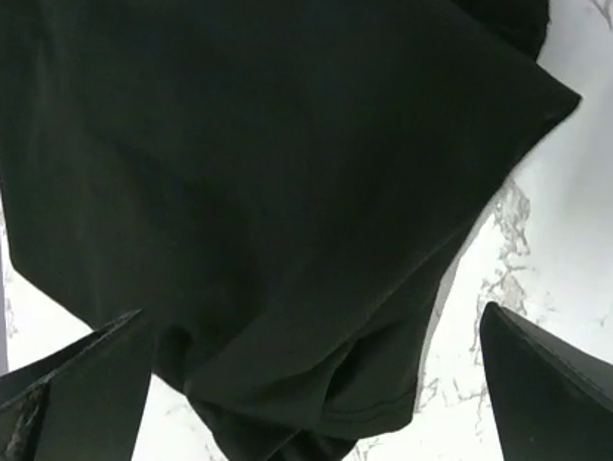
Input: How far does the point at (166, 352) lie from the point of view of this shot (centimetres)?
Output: 23.6 cm
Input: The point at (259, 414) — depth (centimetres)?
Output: 20.3 cm
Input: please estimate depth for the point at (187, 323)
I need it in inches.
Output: 9.0 in
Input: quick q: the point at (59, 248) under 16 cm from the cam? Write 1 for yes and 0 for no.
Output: 0
